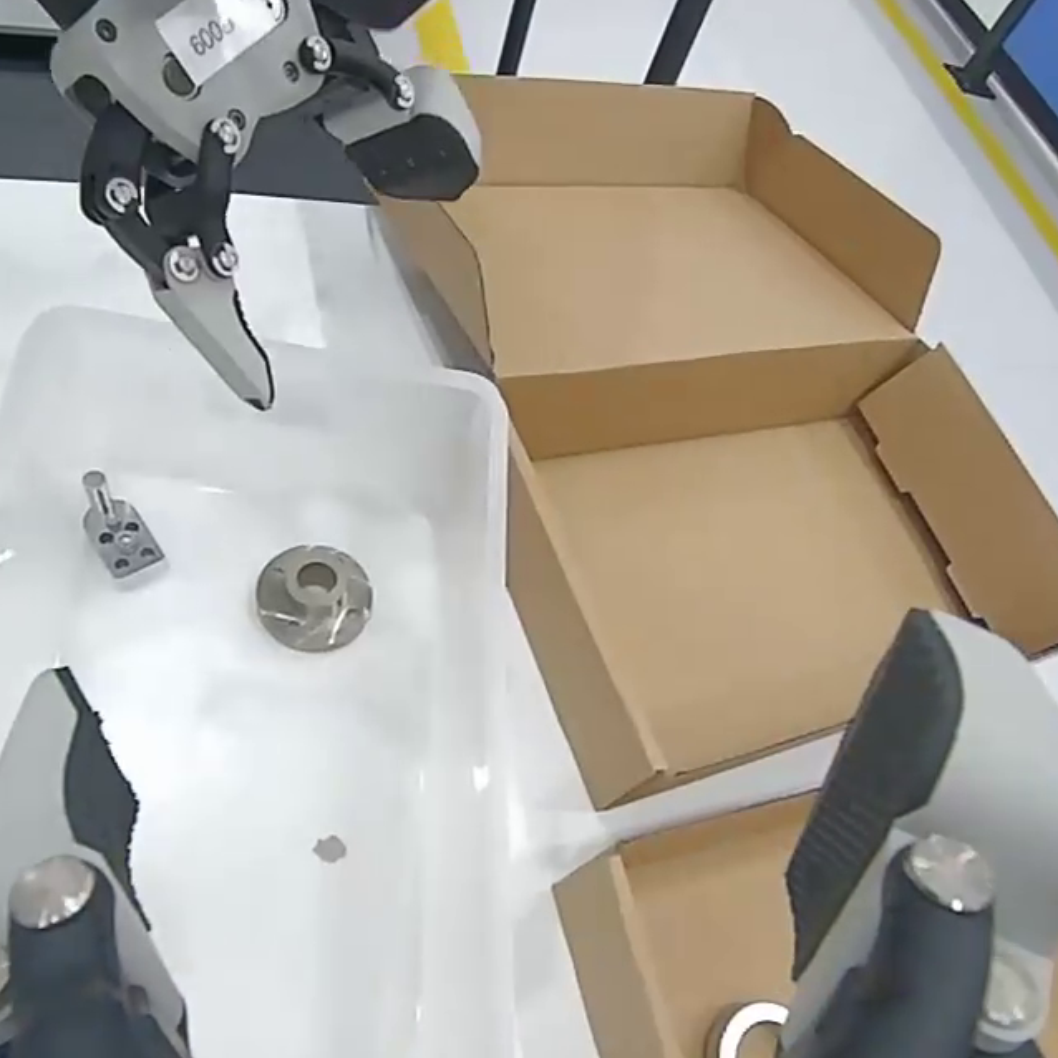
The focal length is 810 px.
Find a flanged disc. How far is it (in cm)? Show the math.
Pixel: (310, 597)
Opposite edges: (254, 599), (372, 599)
Size in pixels = 372 − 254 = 118 px
Physical size ≈ 5.3 cm
Distance from the camera = focal length × physical size / size in pixels = 810 × 5.3 / 118 = 36.4 cm
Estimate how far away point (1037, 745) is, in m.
0.08
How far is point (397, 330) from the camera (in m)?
0.46
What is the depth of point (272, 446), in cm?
40.5
